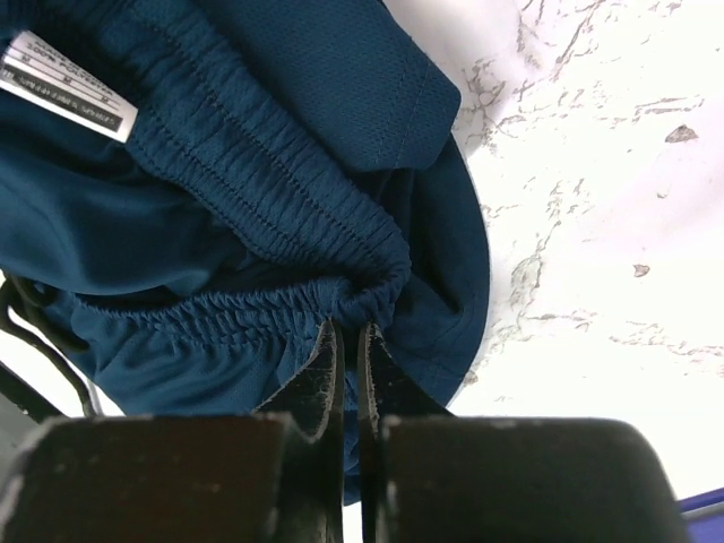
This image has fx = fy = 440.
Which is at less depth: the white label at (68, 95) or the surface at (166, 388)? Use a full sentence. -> For the white label at (68, 95) versus the surface at (166, 388), closer to the camera is the white label at (68, 95).
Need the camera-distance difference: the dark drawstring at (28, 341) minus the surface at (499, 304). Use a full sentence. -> Along the optical axis, the dark drawstring at (28, 341) is offset behind the surface at (499, 304) by 84 mm.
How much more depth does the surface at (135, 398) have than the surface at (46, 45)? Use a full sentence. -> Relative to the camera, the surface at (135, 398) is deeper than the surface at (46, 45) by 85 mm.
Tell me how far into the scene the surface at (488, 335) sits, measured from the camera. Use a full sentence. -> The distance between the lens and the surface at (488, 335) is 189 mm.
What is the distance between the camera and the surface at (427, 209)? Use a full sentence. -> By my estimate, the surface at (427, 209) is 168 mm from the camera.
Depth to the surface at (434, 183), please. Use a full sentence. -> The distance from the camera to the surface at (434, 183) is 165 mm.
